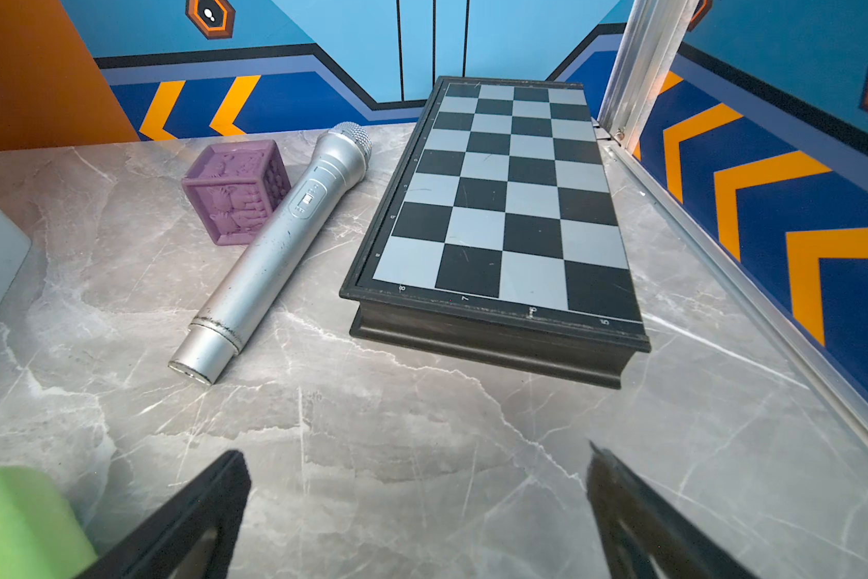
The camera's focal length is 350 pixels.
What is the two-direction offset between the gripper axis and the green roll seen at column 6, row 534? In centimetres, please. Answer in a sentence. -> Jog 14.3 cm left and 4.3 cm down.
Along the gripper's forward direction, how far do the fingertips have left to the green roll seen at column 6, row 534? In centimetres, please. Tell me briefly. -> Roughly 0.6 cm.
